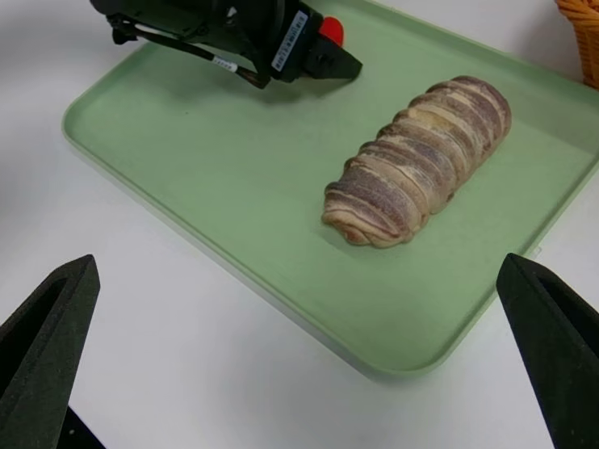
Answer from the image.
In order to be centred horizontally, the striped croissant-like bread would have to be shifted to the left.
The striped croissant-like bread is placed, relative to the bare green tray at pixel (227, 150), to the right in this shot.
